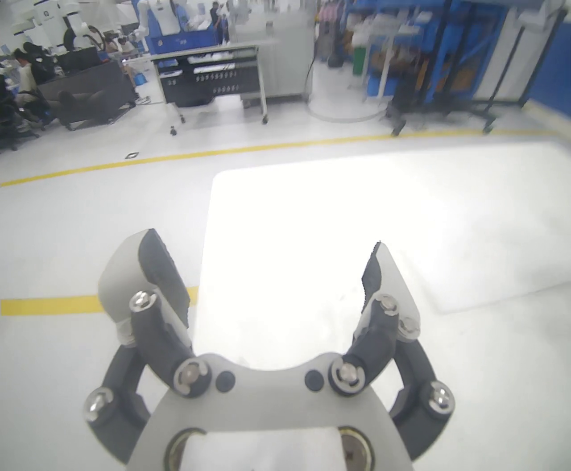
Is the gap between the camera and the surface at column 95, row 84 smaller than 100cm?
nope

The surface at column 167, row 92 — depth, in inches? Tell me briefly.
Seen from the camera, the surface at column 167, row 92 lies at a depth of 79.4in.

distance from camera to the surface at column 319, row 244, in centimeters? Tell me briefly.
The depth of the surface at column 319, row 244 is 35.7cm.

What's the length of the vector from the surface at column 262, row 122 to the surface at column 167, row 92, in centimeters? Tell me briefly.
The surface at column 262, row 122 and the surface at column 167, row 92 are 100.1cm apart.

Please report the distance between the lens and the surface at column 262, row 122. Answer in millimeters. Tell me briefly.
The depth of the surface at column 262, row 122 is 2458mm.

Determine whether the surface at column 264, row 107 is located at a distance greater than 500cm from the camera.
nope

